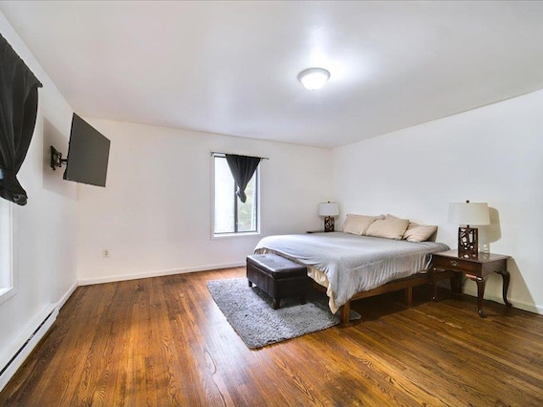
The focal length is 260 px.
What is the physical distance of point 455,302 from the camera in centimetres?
296

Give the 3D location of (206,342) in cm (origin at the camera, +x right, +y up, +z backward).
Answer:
(-55, -118, -219)

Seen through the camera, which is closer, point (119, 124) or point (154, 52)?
point (154, 52)

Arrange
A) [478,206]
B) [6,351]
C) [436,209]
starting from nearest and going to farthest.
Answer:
[6,351], [478,206], [436,209]

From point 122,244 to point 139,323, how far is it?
1.78 m

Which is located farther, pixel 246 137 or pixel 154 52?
pixel 246 137

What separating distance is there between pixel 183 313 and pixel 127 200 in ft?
7.01

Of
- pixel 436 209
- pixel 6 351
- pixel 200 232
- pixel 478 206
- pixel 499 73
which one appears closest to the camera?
pixel 6 351

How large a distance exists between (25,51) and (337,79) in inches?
101

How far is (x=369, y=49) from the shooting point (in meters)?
1.97

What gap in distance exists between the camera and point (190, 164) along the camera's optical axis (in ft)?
14.3

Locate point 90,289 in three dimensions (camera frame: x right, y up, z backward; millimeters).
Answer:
(-2425, -1163, -3529)

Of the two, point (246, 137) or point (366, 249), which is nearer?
point (366, 249)

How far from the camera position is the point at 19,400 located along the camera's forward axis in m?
1.57

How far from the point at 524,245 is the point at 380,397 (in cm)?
255

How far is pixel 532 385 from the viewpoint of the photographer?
5.17 ft

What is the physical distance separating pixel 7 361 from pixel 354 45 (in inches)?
127

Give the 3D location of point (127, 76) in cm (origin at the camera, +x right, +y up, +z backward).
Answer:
(-137, 121, -250)

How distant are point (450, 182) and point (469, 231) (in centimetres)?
82

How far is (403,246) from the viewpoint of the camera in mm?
3037

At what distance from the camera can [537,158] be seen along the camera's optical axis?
8.63 ft

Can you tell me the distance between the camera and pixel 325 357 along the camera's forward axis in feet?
6.39

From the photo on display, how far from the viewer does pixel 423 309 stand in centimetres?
280
